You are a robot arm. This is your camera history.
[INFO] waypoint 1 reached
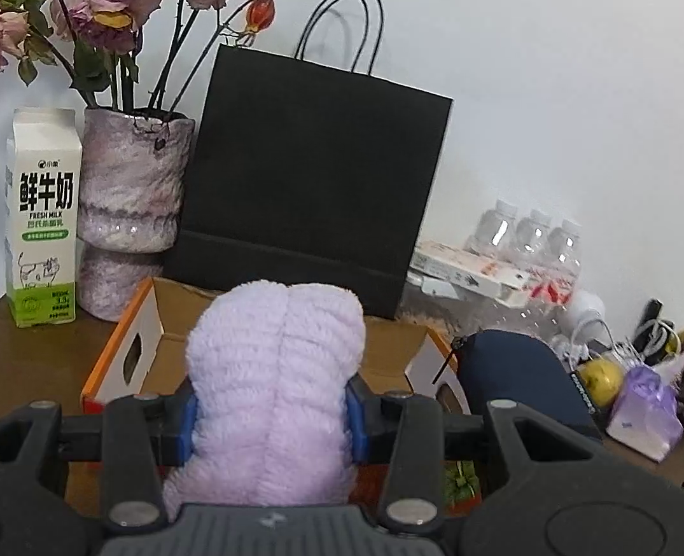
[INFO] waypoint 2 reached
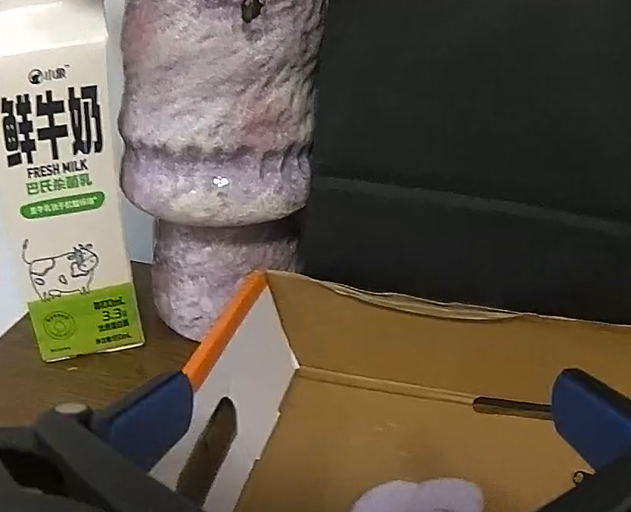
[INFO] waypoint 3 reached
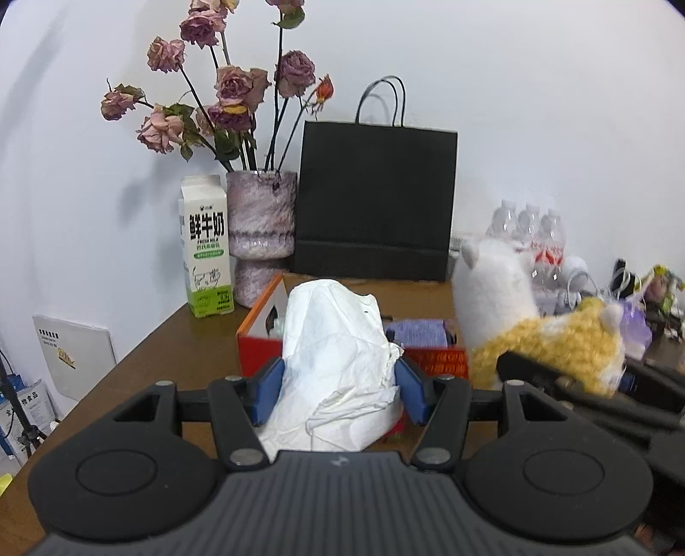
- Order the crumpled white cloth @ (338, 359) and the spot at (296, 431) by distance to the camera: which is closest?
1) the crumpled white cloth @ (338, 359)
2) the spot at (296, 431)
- 2
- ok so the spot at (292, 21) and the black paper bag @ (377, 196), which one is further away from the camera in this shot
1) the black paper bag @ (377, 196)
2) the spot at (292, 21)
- 1
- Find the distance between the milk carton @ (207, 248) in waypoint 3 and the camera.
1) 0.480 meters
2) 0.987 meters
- 1
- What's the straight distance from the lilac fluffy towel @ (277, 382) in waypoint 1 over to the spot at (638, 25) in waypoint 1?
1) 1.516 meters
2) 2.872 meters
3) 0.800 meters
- 3
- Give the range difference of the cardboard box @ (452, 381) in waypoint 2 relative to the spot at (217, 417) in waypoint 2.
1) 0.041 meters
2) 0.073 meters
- 2
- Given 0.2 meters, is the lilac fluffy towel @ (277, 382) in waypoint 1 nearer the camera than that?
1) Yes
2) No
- 1
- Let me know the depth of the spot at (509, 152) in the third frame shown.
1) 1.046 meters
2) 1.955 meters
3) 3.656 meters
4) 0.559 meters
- 4
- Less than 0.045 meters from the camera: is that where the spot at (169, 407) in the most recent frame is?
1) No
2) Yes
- 1
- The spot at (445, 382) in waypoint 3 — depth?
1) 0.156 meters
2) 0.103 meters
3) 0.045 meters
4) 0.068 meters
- 2
